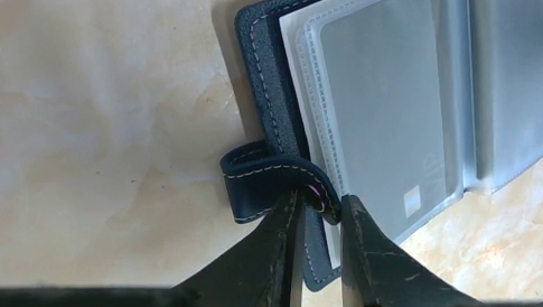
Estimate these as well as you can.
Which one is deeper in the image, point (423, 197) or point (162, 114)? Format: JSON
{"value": "point (423, 197)"}
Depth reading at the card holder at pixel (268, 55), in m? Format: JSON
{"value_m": 0.132}
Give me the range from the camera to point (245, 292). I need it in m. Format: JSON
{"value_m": 0.076}
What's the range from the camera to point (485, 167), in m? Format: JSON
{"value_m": 0.186}
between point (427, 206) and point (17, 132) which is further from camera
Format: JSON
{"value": "point (427, 206)"}
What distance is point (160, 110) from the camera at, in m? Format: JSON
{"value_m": 0.134}
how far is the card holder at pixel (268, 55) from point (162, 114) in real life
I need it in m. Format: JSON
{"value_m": 0.033}
